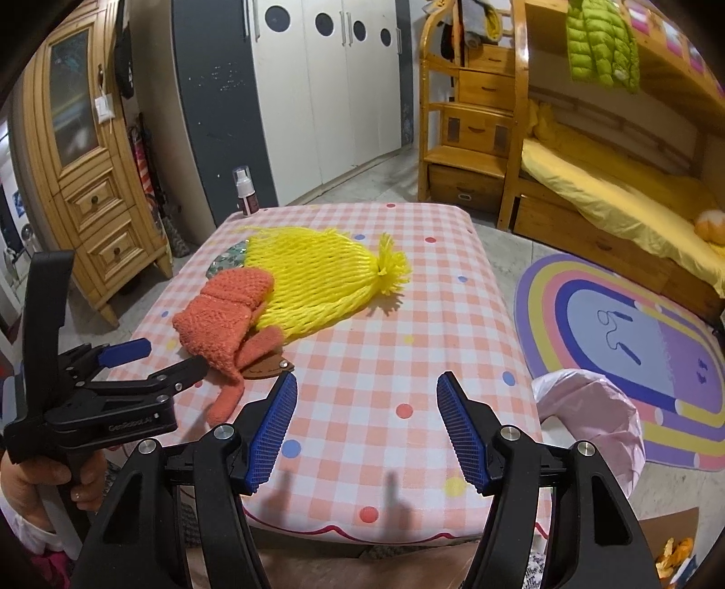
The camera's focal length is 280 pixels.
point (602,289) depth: 0.867 m.
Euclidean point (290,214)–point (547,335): 0.795 m.
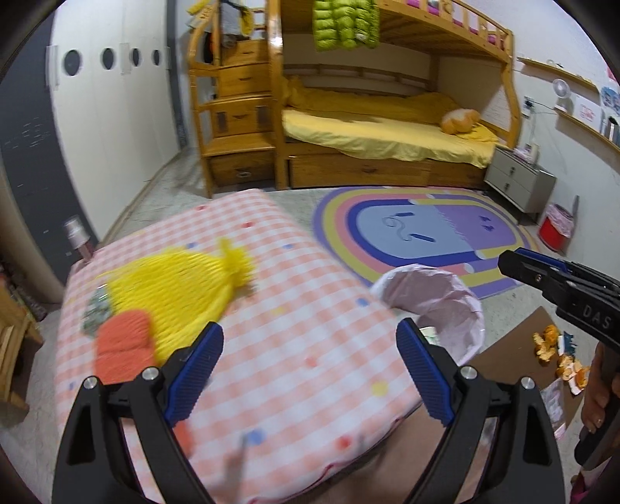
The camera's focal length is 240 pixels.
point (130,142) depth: 1.142 m.
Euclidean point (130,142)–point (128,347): 1.699 m.
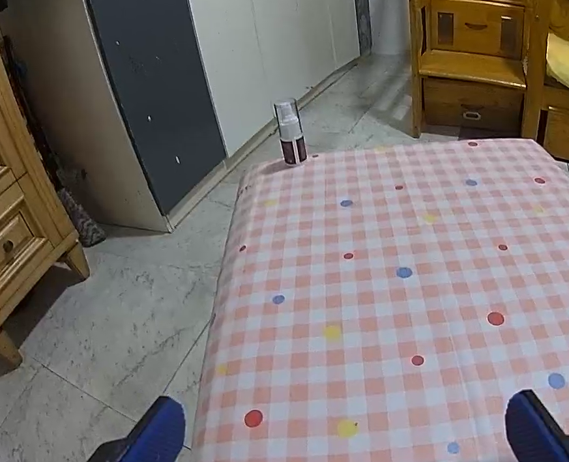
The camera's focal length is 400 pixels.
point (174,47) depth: 1.124 m.
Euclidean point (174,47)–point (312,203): 0.923 m.
